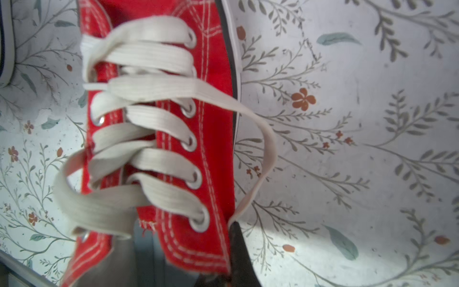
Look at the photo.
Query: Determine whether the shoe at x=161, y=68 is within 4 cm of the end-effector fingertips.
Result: No
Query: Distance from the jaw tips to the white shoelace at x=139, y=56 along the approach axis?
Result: 15 mm
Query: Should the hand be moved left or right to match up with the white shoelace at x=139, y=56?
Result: Left
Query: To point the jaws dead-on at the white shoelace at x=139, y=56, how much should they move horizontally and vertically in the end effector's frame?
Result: Left by 39 mm, then up by 87 mm
